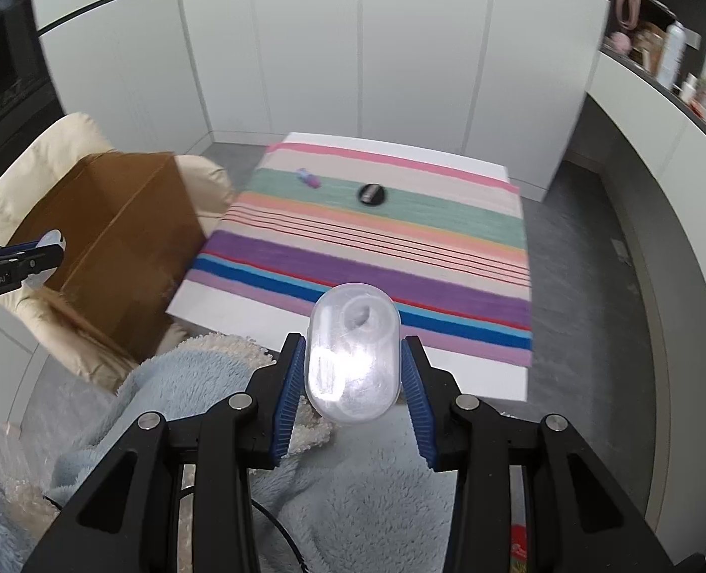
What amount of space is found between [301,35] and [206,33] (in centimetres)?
51.2

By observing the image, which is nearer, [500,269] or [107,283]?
[107,283]

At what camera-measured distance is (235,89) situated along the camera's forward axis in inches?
47.73

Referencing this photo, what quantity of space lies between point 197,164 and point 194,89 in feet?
3.754

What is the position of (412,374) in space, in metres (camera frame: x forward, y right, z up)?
(0.101, 0.020, -0.030)

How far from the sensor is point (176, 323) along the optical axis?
444mm

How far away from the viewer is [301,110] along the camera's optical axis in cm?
123.9

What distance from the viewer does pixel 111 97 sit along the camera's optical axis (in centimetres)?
77.3

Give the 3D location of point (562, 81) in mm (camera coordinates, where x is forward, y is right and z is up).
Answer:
(750, 785, 737)

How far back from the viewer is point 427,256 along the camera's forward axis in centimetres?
48.1

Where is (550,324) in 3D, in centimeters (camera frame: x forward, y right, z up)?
(89.2, 67.1, -14.0)

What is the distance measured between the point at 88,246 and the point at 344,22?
1.125 m

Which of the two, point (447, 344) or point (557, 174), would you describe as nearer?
point (447, 344)

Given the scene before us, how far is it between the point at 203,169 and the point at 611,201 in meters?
1.954

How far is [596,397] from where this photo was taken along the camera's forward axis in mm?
734

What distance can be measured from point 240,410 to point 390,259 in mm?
421

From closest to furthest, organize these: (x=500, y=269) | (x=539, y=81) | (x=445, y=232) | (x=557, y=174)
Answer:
1. (x=500, y=269)
2. (x=445, y=232)
3. (x=539, y=81)
4. (x=557, y=174)

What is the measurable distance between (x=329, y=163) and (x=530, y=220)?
0.976m

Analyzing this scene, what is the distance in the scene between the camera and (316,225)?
51.9 centimetres

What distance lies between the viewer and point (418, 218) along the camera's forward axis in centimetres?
52.8

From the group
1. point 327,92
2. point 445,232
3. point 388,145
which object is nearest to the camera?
point 445,232

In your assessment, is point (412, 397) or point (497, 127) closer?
point (412, 397)

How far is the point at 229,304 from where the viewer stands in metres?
0.435
